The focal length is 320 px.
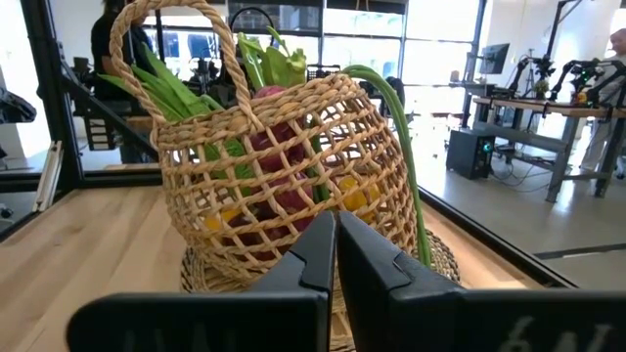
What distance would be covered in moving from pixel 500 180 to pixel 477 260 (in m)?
3.613

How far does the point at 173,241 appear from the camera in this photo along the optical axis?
1.598 ft

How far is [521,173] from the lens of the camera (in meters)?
3.630

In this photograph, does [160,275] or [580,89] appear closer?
[160,275]

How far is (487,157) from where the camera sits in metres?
3.415

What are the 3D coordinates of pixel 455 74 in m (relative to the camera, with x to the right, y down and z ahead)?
(2.028, -1.427, 4.462)

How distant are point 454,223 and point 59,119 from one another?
77.5 cm

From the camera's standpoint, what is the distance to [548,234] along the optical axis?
7.740 ft

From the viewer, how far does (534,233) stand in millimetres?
2372

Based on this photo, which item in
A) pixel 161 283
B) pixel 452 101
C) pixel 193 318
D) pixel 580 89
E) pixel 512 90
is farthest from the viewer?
pixel 452 101

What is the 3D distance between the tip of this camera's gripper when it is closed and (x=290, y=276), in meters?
0.048

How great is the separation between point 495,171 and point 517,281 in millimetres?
3762

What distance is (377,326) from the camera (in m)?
0.065

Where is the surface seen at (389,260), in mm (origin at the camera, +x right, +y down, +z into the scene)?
(17, 19, 70)

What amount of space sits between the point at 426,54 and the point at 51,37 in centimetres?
467.6

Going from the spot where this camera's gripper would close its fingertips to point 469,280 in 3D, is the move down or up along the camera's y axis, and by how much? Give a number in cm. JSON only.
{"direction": "down", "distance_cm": 11.2}

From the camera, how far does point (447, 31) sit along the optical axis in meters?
4.397

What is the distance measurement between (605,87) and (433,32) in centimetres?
218.8

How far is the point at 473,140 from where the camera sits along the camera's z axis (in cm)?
335.3

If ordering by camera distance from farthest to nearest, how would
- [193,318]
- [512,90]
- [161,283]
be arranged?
[512,90]
[161,283]
[193,318]

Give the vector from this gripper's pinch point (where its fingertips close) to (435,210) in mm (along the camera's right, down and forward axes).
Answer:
(226, 47, 495)

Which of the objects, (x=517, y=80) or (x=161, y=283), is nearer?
(x=161, y=283)

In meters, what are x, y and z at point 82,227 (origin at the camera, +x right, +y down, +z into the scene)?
(-0.376, 0.084, 0.519)

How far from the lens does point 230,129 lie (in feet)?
0.782

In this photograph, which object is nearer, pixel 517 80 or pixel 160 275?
pixel 160 275

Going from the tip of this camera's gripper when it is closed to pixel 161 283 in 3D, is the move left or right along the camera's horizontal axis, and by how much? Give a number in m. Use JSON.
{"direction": "left", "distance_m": 0.194}

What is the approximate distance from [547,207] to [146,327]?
138.55 inches
